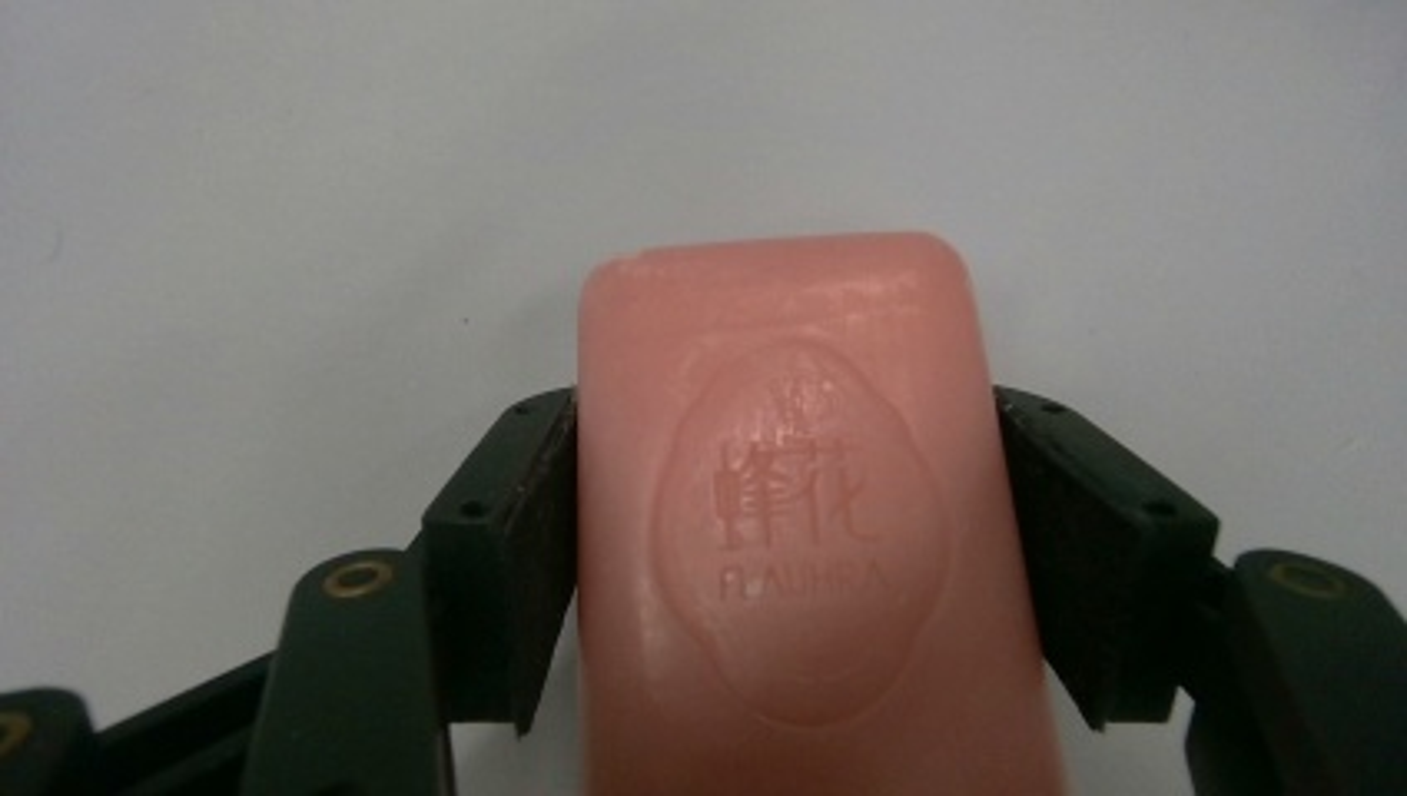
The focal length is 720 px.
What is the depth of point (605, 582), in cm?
7.7
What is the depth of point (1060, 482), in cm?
7.6
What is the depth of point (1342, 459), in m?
0.108
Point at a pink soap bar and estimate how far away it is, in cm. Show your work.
Location: (814, 651)
Edge pixels: (580, 526), (1011, 513)
Apparent size = √((1011 − 580)² + (526 − 513)²) = 431 px
Real size ≈ 4.8 cm
Depth = focal length × real size / apparent size = 720 × 4.8 / 431 = 8.0 cm
